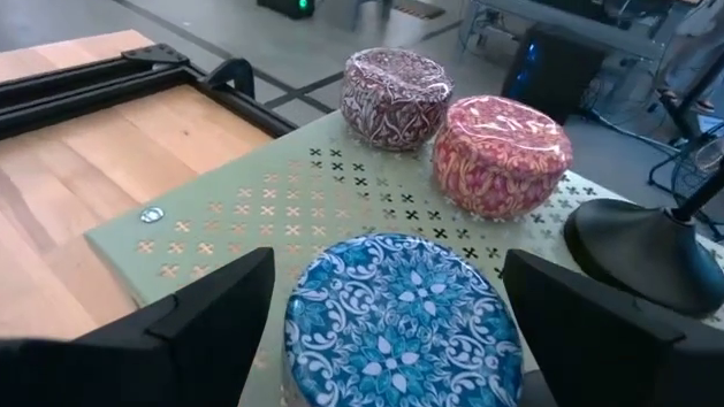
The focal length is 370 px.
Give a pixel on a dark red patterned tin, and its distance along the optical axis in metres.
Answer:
(395, 94), 0.188 metres

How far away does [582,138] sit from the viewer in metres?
2.32

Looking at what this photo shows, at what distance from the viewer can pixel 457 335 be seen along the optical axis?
0.09 metres

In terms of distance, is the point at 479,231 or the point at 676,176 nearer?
the point at 479,231

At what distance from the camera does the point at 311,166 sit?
0.639 ft

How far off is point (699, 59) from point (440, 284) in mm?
3396

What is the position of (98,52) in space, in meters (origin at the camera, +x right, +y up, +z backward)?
(-0.359, 0.206, -0.499)

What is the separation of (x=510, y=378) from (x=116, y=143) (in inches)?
17.00

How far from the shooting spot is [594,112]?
2.51 meters

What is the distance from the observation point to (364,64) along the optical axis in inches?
7.99

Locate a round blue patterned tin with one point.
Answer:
(401,319)

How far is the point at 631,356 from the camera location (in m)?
0.06

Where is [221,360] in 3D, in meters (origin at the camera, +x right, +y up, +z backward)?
(-0.029, -0.032, -0.075)

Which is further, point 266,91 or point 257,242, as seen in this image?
point 266,91

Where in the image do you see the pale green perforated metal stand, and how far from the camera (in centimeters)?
(222, 215), 16.1 centimeters

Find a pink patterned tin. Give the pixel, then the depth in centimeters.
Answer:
(498,152), 17.1 centimeters

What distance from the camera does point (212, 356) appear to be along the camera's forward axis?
7.1 centimetres

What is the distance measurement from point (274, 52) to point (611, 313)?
8.914ft

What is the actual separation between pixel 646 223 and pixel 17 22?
10.515ft

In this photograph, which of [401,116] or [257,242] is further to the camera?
[401,116]

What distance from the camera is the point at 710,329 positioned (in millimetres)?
63
